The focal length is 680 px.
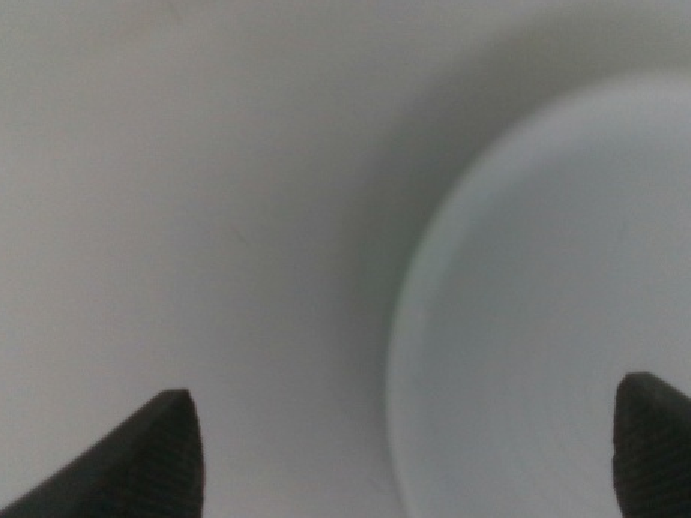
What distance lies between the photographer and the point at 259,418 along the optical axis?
0.219 meters

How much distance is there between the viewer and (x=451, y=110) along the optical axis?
0.232m

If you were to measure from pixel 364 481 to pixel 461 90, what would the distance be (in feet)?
0.443

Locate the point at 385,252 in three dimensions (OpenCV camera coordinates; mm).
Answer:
(13, -2, 226)

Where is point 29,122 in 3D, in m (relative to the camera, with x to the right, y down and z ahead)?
(-0.097, -0.042, 0.218)

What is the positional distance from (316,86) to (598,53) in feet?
0.333

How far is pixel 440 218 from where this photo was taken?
8.94 inches

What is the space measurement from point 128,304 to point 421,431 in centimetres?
10.2

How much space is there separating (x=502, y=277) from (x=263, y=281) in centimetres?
7.9

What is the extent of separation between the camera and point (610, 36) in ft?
0.783

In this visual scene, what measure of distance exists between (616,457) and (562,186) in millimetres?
132

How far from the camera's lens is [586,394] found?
225 mm

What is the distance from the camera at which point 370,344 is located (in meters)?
0.223

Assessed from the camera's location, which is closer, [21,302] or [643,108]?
[21,302]

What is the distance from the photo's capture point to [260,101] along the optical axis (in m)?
0.226

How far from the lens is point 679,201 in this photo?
0.229 metres

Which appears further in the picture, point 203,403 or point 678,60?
point 678,60

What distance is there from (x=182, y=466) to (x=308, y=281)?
0.381 feet

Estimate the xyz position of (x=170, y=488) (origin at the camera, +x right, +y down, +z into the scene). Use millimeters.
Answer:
(-26, 35, 106)

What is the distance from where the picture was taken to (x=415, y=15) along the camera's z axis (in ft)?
0.763
